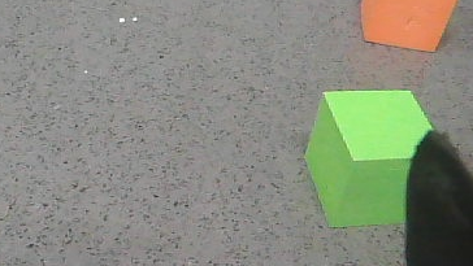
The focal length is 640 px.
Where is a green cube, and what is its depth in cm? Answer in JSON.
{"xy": [367, 133], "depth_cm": 38.3}
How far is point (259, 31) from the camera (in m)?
0.563
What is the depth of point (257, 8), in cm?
59.2
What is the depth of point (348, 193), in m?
0.385
